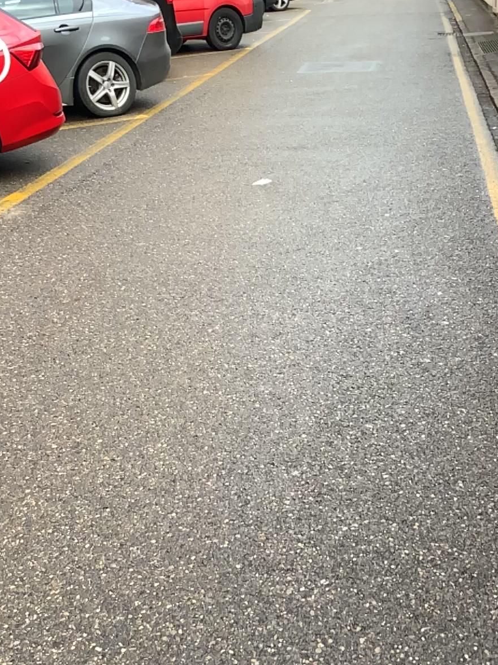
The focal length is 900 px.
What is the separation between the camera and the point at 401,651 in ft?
6.78

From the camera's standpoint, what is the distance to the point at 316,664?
2053 millimetres

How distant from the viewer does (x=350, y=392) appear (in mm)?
3338

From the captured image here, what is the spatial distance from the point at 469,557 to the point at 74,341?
2.14 meters

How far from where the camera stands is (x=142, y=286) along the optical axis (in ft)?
14.9

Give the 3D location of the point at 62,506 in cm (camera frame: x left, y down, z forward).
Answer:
(56, 53, 274)

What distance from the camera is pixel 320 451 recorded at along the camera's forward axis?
295cm

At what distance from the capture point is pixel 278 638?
2143mm

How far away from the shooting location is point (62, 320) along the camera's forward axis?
4.18 metres

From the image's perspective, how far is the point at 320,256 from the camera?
481 centimetres

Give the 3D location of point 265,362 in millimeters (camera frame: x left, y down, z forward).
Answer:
(-67, 121, 3635)

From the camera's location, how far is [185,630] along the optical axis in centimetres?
219

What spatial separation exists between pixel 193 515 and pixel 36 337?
64.4 inches

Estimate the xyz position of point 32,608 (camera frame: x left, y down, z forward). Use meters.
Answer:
(0.55, 0.70, 2.31)
